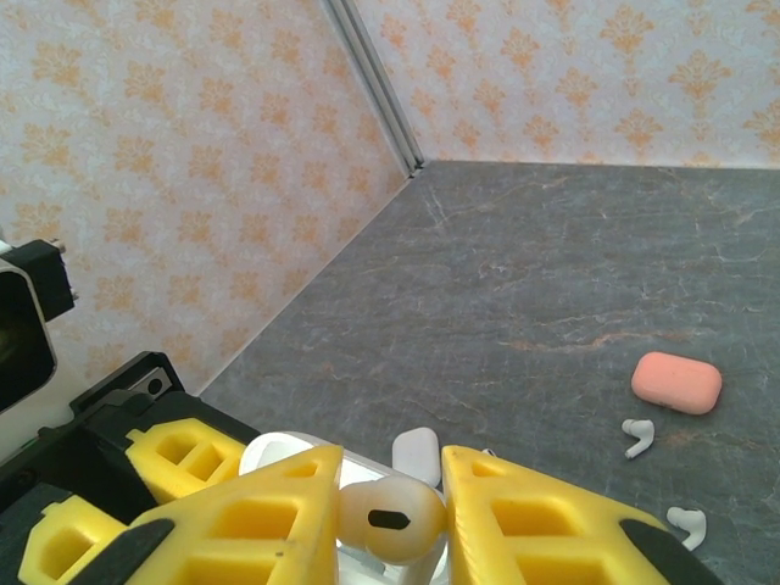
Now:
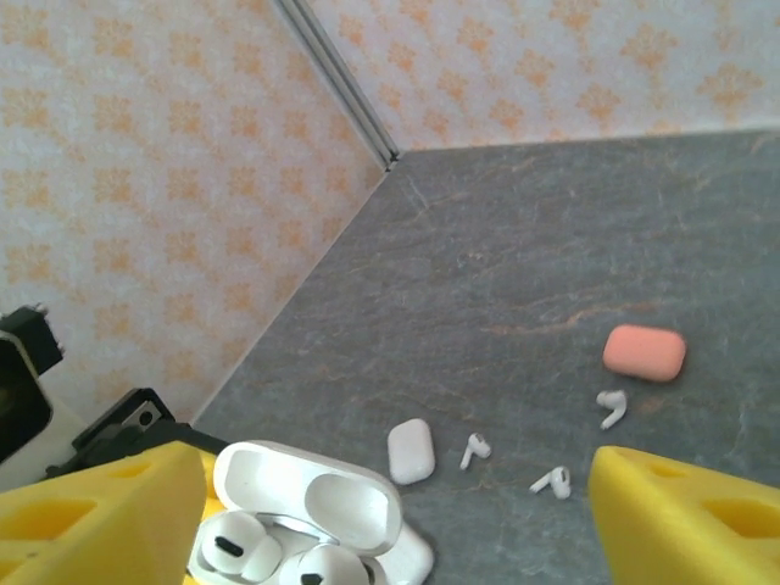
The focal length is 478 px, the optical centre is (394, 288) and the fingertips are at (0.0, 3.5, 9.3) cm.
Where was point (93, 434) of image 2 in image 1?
[95, 397]
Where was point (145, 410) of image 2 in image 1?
[155, 377]
